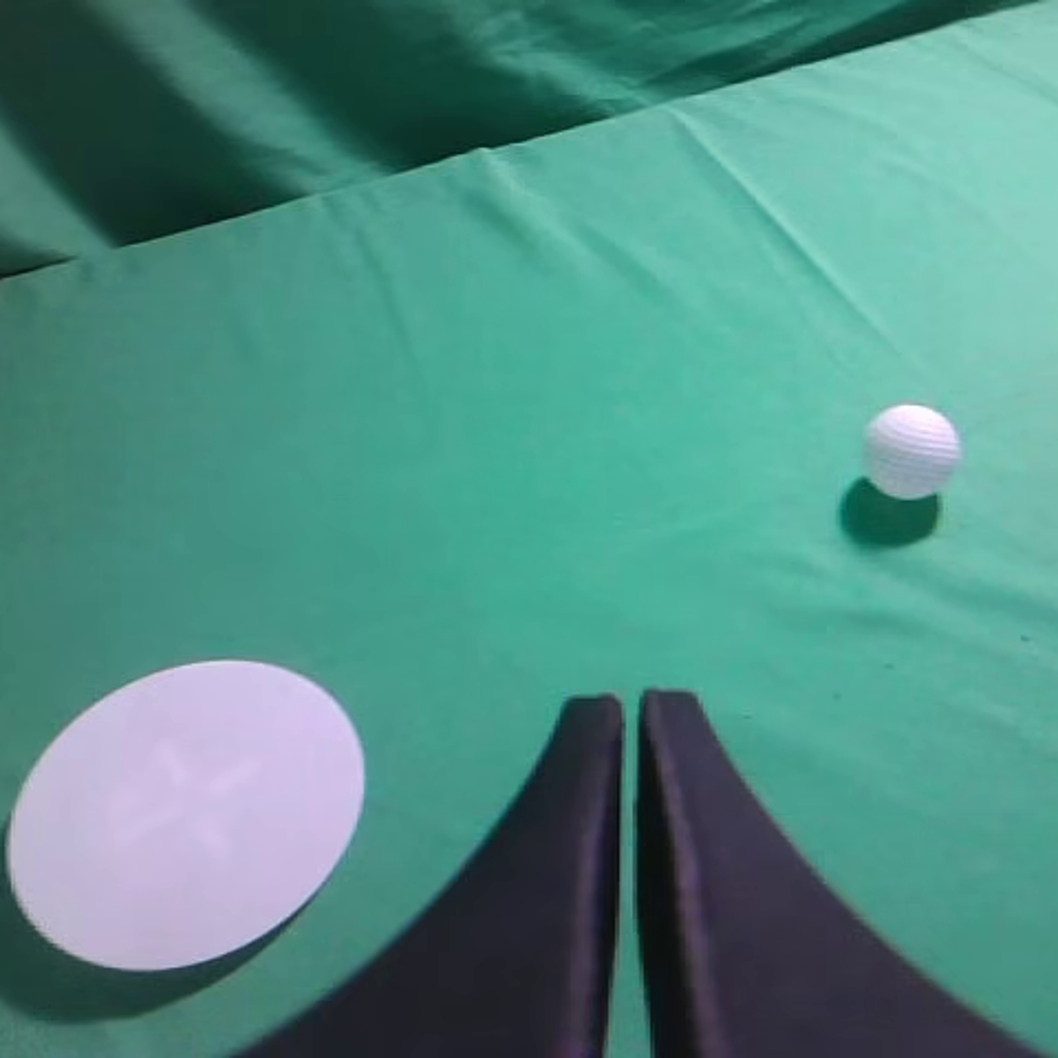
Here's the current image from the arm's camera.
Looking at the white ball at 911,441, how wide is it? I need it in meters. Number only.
0.037

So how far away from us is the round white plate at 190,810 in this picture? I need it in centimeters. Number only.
38.7

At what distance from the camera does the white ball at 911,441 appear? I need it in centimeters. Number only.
44.5

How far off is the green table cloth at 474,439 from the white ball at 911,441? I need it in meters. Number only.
0.204

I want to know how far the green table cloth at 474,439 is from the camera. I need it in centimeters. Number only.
52.1

